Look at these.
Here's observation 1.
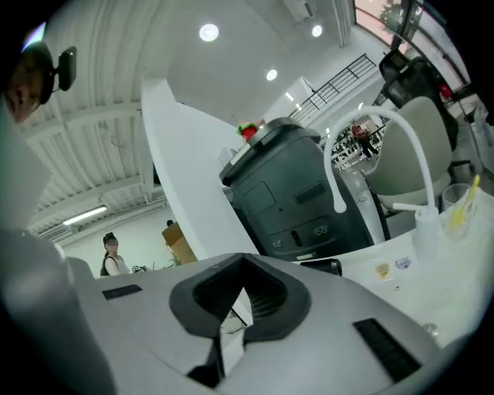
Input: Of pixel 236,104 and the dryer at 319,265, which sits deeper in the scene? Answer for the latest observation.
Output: pixel 236,104
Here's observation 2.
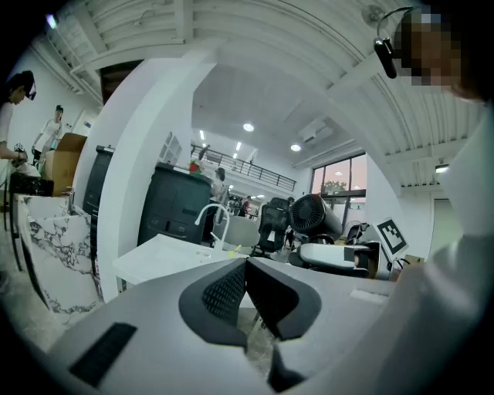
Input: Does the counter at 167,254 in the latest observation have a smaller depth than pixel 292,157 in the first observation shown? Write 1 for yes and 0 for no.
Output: 0
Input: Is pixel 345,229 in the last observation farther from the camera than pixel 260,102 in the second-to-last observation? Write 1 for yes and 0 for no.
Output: 0
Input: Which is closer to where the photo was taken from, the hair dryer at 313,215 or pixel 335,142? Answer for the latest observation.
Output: the hair dryer at 313,215
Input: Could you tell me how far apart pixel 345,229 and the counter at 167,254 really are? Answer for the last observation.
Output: 5.83m
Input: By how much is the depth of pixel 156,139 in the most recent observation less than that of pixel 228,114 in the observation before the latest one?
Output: 4.05m
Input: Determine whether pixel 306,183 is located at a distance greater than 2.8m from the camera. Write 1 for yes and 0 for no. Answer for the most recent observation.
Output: 1
